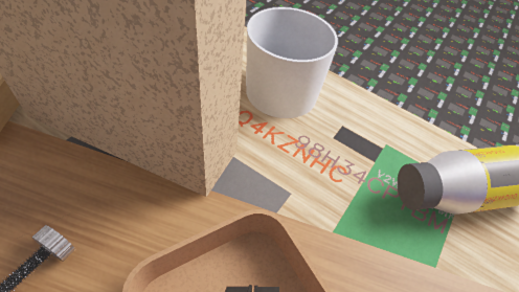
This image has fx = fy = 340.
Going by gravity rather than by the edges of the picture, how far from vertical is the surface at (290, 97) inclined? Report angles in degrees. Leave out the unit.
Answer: 3
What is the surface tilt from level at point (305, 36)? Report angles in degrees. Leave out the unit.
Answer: 88
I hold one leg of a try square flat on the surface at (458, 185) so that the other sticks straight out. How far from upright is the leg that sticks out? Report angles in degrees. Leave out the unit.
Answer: 42
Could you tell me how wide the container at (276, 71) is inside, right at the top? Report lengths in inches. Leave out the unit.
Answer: 2.4
